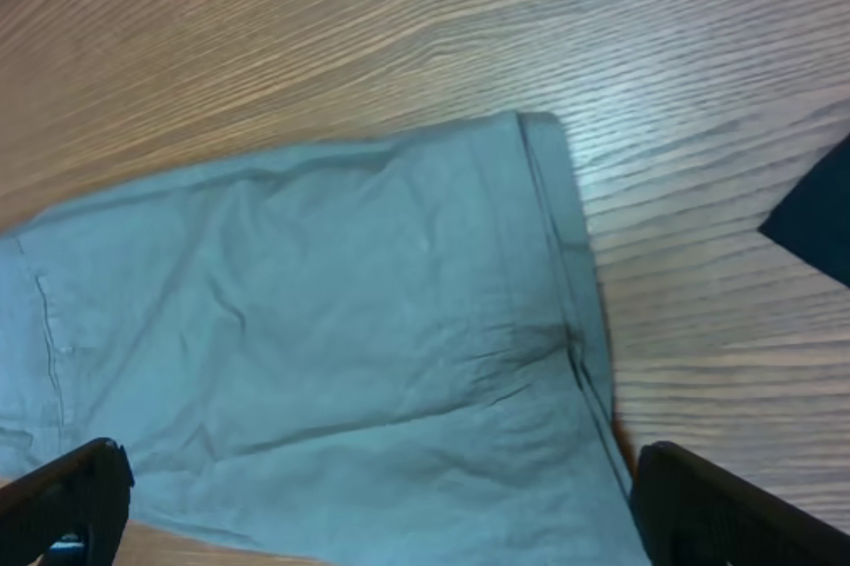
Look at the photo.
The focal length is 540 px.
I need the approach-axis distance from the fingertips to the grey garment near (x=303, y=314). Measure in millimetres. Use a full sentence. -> The forward offset of the grey garment near (x=303, y=314) from the gripper's fingertips along the gripper's pointing direction is 252 millimetres.
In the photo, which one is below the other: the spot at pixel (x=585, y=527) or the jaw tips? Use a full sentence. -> In the photo, the spot at pixel (x=585, y=527) is below the jaw tips.
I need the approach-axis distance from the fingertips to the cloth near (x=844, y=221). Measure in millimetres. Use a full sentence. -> The forward offset of the cloth near (x=844, y=221) from the gripper's fingertips along the gripper's pointing direction is 183 millimetres.
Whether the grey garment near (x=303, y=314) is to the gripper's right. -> no
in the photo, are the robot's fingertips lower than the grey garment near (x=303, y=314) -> Yes.
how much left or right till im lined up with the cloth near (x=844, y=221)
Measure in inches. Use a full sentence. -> The sideways correction needed to align the end effector with the cloth near (x=844, y=221) is 9.0 inches right.
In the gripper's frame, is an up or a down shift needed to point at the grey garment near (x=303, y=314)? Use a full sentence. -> To aim directly at the grey garment near (x=303, y=314), the end effector must shift, in its own frame, down.
